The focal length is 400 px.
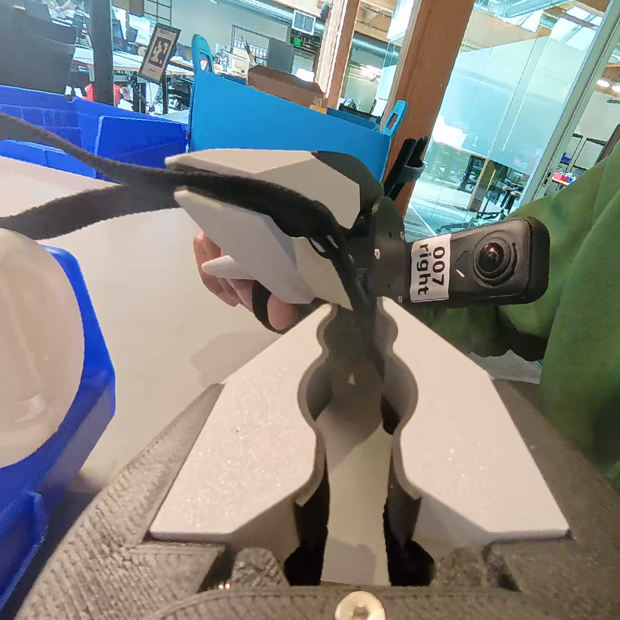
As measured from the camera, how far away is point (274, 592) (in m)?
0.051

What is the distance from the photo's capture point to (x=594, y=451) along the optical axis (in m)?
0.227

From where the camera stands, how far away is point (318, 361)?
0.333ft

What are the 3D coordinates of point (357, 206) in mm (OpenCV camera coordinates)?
(26, -51, 210)

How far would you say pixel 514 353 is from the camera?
0.387m

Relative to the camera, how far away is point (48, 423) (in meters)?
0.148

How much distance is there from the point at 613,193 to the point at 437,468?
32.4 centimetres

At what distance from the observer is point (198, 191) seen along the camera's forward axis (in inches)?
5.25

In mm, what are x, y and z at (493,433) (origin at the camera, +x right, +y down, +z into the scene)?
(37, 25, 75)

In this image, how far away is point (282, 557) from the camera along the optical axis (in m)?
0.072

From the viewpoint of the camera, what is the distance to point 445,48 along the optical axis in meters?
1.496

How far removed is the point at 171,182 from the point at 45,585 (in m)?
0.106

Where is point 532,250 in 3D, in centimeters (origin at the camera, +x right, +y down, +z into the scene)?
(11.3, -2.9, 19.3)

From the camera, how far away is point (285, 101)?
0.794 m
